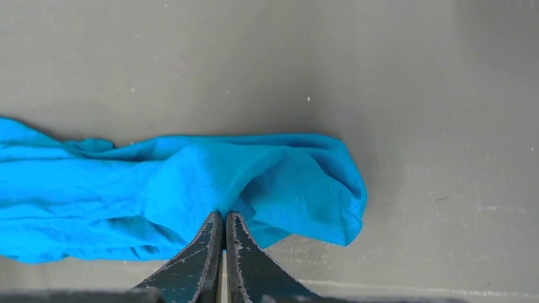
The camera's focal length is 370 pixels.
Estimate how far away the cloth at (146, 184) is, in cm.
33.0
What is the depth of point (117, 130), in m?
0.355
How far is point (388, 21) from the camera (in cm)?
26.1
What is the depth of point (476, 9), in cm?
24.1
